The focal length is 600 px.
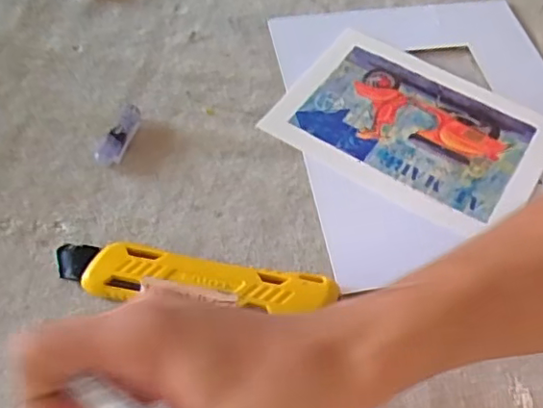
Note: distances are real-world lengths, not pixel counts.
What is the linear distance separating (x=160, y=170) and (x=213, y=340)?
17.4 centimetres

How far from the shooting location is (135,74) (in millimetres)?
405

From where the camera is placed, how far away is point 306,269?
1.072 ft

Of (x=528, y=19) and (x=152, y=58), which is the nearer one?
(x=152, y=58)

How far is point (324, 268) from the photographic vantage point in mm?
328

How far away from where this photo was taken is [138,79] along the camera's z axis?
40.4 centimetres

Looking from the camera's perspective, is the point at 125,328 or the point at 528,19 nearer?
the point at 125,328

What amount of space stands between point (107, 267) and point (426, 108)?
0.226 metres

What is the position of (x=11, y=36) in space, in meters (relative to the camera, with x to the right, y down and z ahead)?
(-0.183, -0.118, 0.420)

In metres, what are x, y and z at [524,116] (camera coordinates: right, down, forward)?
(0.168, -0.058, 0.396)

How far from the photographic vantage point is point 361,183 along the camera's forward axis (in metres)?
0.361

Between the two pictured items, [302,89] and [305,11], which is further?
[305,11]

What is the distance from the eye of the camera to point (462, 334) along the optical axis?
8.76 inches

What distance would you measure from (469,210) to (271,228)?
4.57 inches

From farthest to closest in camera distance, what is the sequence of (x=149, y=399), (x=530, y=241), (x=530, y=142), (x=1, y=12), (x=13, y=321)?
(x=1, y=12) → (x=530, y=142) → (x=13, y=321) → (x=530, y=241) → (x=149, y=399)

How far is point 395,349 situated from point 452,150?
195 mm

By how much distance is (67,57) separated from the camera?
16.22 inches

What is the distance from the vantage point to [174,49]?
420mm

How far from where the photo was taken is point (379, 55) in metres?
0.421

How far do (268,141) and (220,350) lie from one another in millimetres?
191

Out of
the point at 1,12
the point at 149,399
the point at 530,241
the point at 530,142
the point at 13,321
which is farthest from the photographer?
the point at 1,12

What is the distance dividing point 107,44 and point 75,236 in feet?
0.520

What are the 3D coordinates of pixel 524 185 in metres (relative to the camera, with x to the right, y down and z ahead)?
(0.152, -0.011, 0.358)
